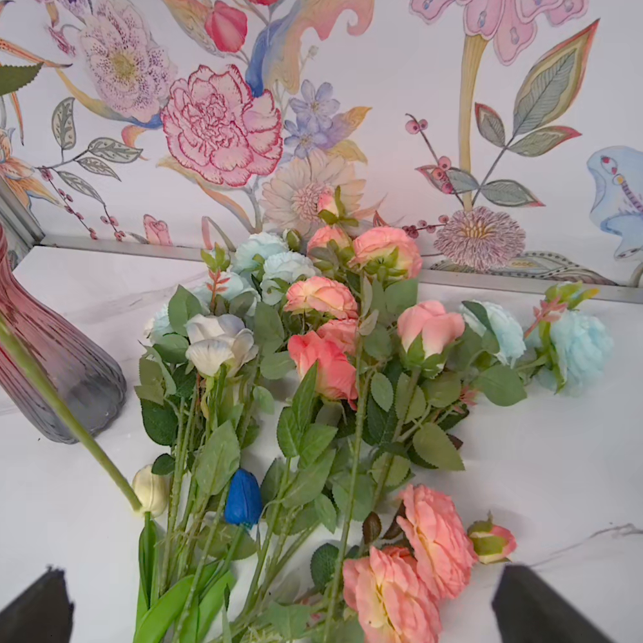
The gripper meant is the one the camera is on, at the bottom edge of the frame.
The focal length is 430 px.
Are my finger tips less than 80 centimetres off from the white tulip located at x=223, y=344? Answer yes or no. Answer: Yes
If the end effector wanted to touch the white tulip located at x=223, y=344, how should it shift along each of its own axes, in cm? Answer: Left by 5.5 centimetres, down by 7.9 centimetres and forward by 29.5 centimetres
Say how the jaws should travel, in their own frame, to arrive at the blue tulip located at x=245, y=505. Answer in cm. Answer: Left by 3.2 centimetres, down by 17.9 centimetres and forward by 21.1 centimetres
